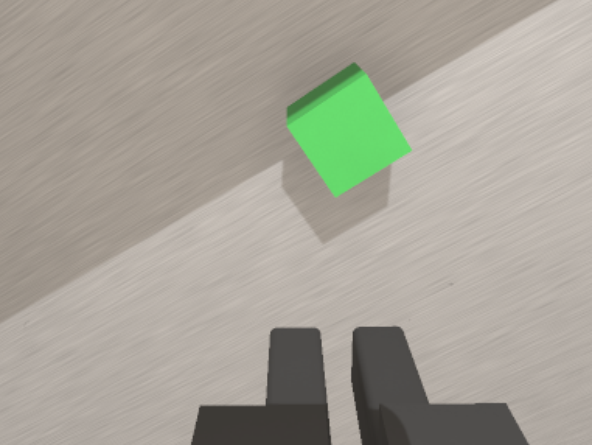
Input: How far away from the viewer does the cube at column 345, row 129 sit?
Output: It's roughly 18.9 cm from the lens.
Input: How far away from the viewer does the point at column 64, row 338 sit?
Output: It's roughly 26.2 cm from the lens.
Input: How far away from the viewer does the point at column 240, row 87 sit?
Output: It's roughly 21.4 cm from the lens.
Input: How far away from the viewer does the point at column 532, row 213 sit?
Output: It's roughly 24.0 cm from the lens.
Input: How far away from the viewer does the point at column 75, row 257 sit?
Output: It's roughly 24.4 cm from the lens.
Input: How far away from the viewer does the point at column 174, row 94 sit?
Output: It's roughly 21.5 cm from the lens.
